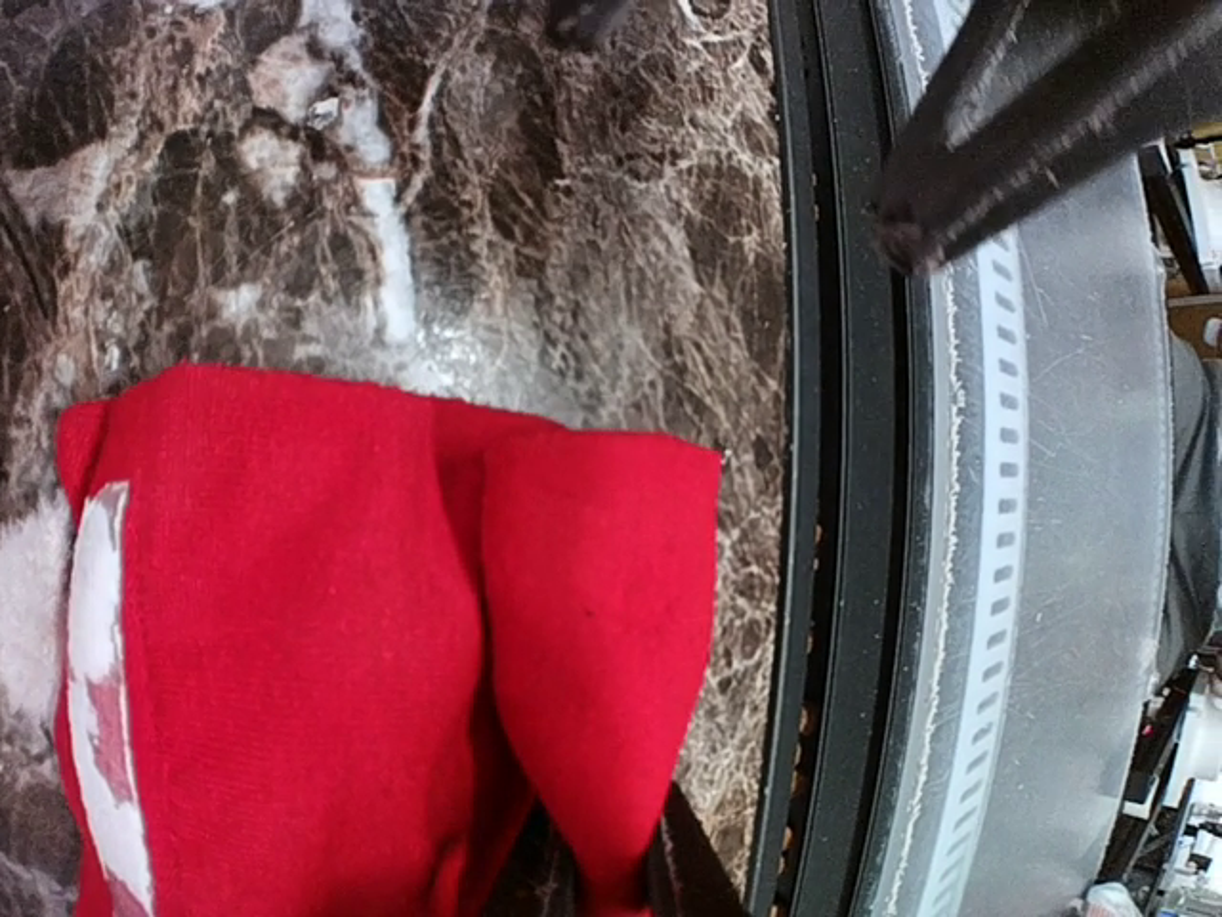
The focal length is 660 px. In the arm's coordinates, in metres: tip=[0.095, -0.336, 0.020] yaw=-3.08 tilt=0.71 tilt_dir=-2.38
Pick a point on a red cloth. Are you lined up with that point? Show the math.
Red cloth: at (409, 616)
Going straight down, the gripper lands at: (574, 778)
Error right in the picture ≈ -0.031 m
Error up in the picture ≈ 0.035 m
Picture right, in the arm's axes = (cos(yaw), sin(yaw)) = (cos(-3.08), sin(-3.08)) = (-0.998, -0.062)
Picture up, in the arm's axes = (-sin(yaw), cos(yaw)) = (0.062, -0.998)
Move = error right × picture right + error up × picture up = -0.031 × (-0.998, -0.062) + 0.035 × (0.062, -0.998) = (0.033, -0.033) m
Target = tip + move = (0.095, -0.336) + (0.033, -0.033) = (0.128, -0.369) m
Length of the move = √(0.033² + (-0.033)²) = 0.047 m
Lined up (within 0.02 m)? 0.047 ≥ 0.02, so no
